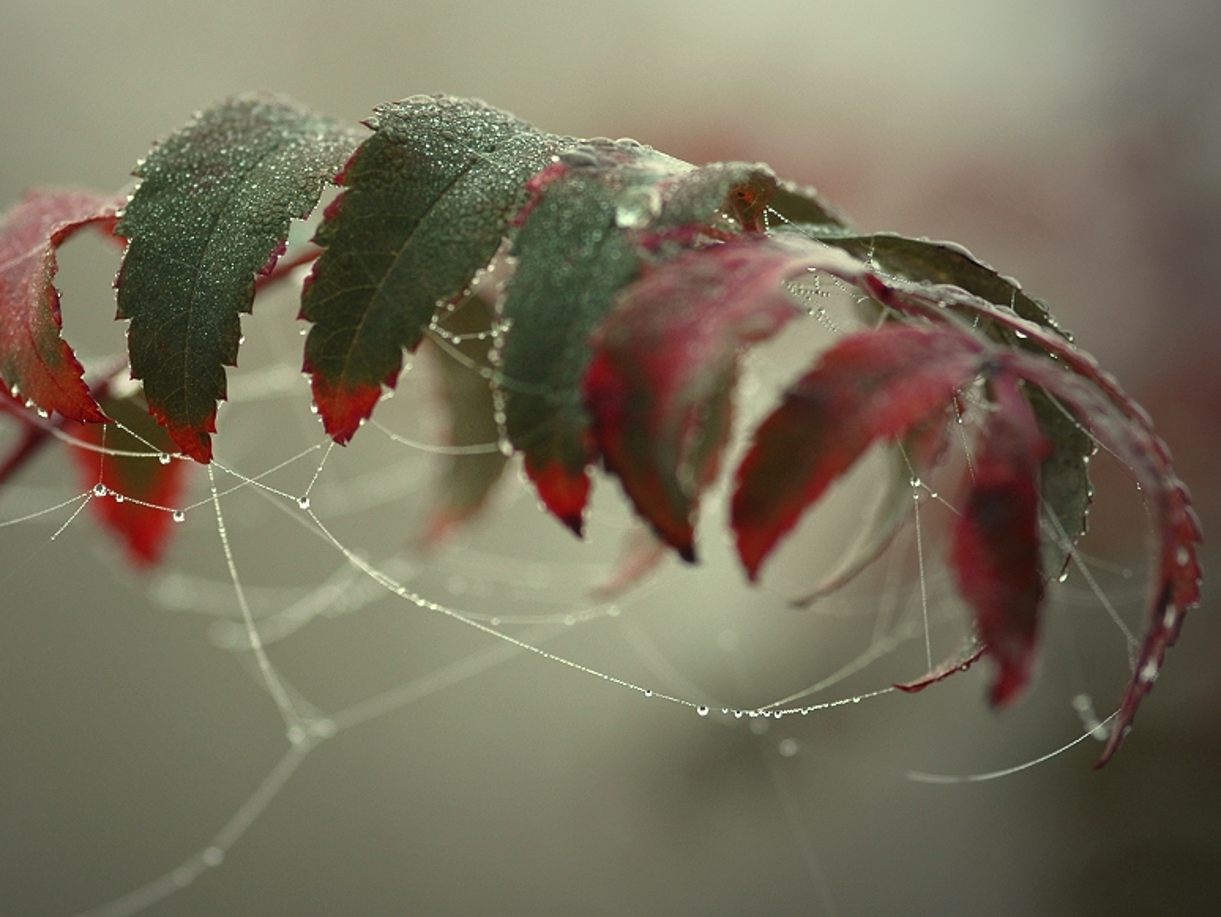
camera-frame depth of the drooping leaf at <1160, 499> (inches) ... 5
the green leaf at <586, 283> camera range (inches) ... 5
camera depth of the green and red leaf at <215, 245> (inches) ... 6
